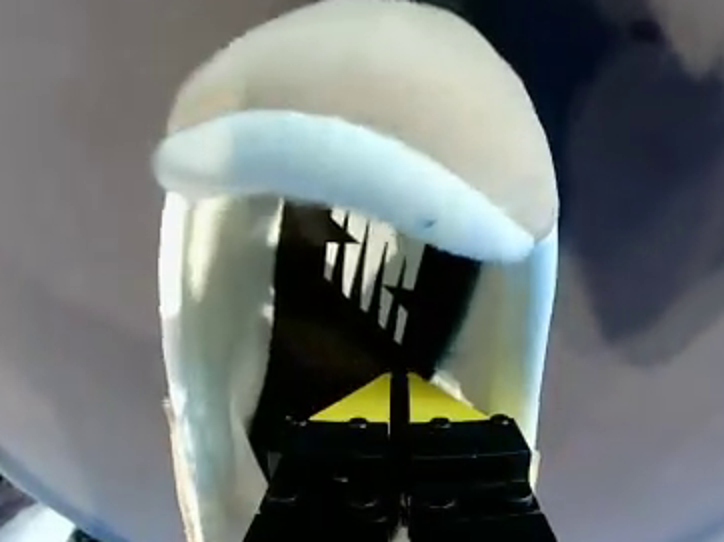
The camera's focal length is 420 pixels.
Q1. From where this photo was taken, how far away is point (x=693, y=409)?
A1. 19.0 cm

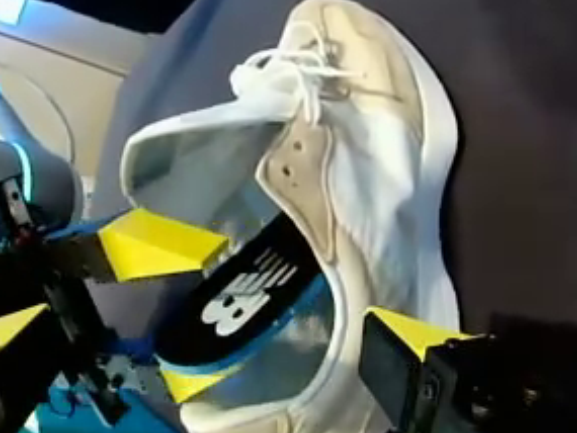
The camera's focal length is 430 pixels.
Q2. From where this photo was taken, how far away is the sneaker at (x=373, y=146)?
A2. 19.1 cm

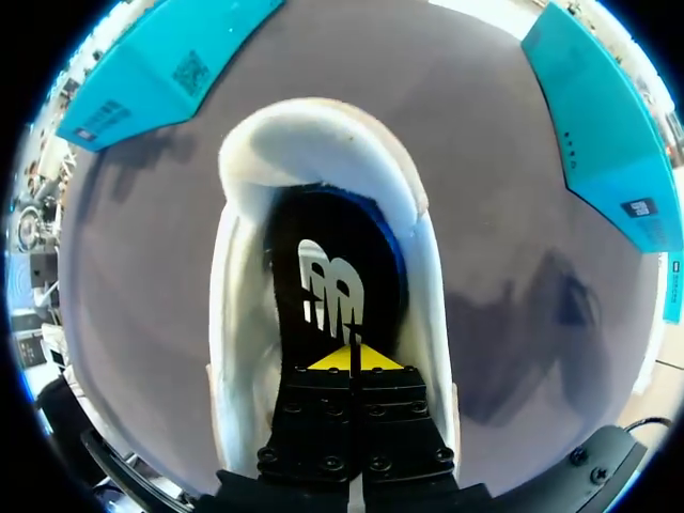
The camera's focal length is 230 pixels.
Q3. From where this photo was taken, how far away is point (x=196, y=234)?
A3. 15.4 cm

